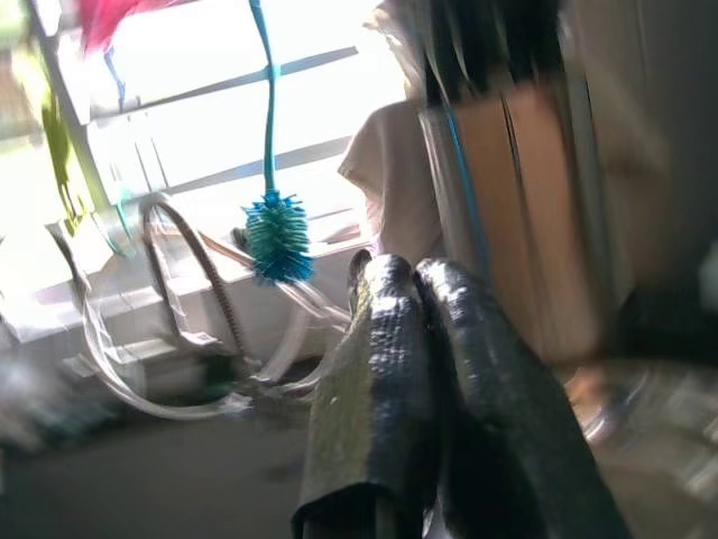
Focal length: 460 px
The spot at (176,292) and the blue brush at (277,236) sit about 0.21 metres from each other.
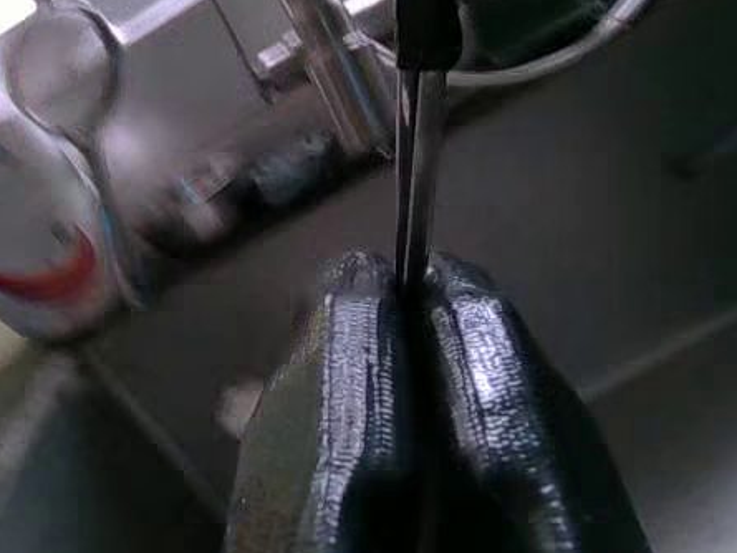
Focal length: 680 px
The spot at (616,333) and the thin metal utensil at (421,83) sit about 0.43 metres from each other.
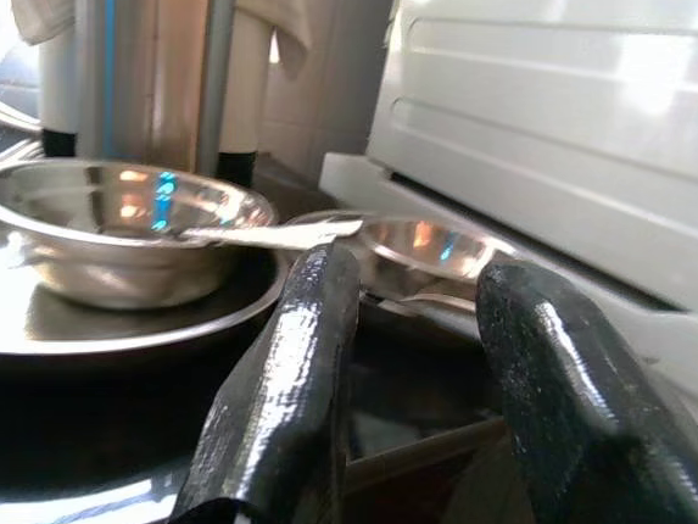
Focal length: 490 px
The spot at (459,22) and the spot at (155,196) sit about 0.36 metres from each other.
